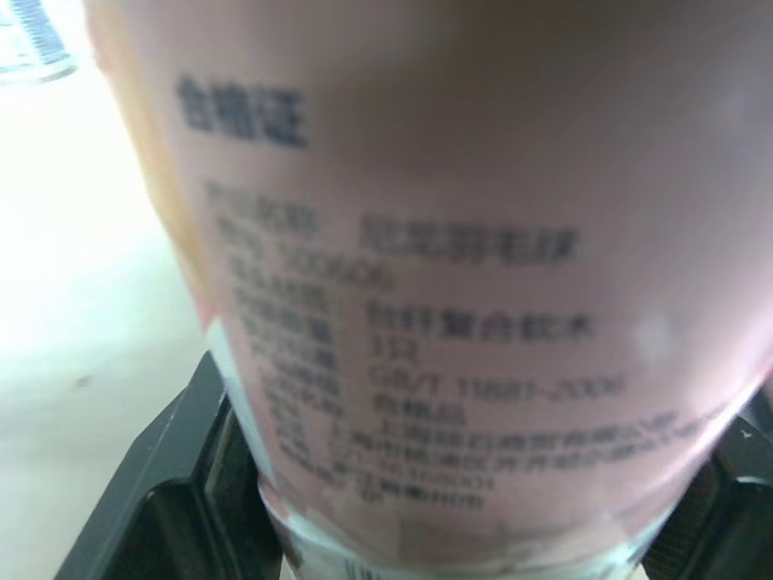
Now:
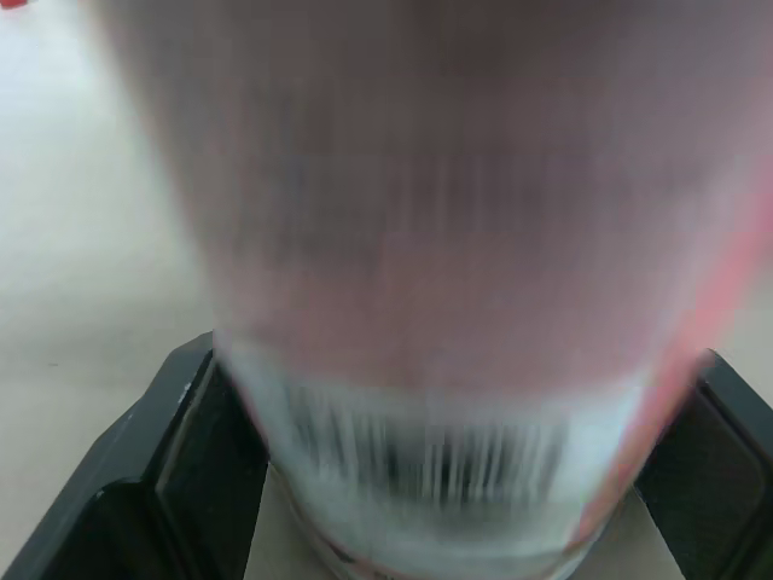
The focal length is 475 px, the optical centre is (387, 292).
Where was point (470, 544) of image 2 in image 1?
out of view
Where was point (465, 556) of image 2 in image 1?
out of view
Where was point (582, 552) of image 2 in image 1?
out of view
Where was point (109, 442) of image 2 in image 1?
on the gripper
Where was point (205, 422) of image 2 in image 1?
on the gripper
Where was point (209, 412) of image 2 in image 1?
on the gripper
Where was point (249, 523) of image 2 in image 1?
on the gripper
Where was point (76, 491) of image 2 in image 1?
on the gripper
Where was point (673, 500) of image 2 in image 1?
on the gripper
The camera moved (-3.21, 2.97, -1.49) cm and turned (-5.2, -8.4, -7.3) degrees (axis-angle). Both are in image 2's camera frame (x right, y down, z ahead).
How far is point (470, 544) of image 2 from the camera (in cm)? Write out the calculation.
Match in image 1: out of view, so can't triangulate
Estimated depth ≈ 5.9 cm
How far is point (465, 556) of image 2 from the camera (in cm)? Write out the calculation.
Match in image 1: out of view, so can't triangulate
Estimated depth ≈ 6.0 cm
